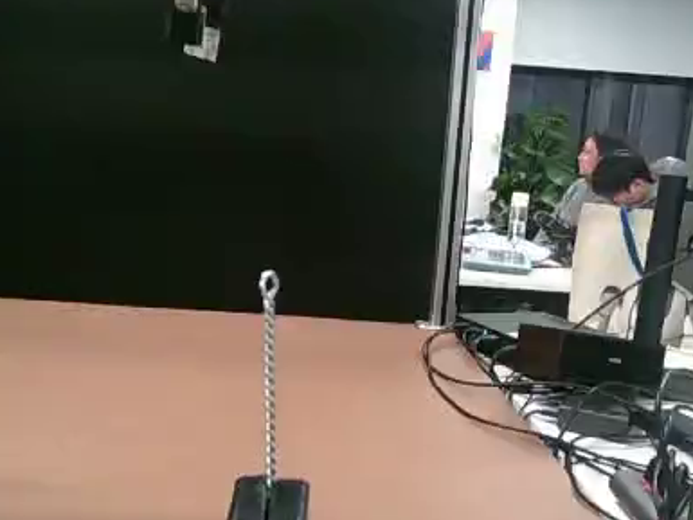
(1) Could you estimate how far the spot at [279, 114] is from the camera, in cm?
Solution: 131.8
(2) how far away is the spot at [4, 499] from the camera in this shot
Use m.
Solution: 0.595
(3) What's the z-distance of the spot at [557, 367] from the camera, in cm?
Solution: 97.7
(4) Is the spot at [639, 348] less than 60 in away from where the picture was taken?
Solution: Yes.
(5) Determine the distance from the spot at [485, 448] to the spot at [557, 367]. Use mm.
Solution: 227
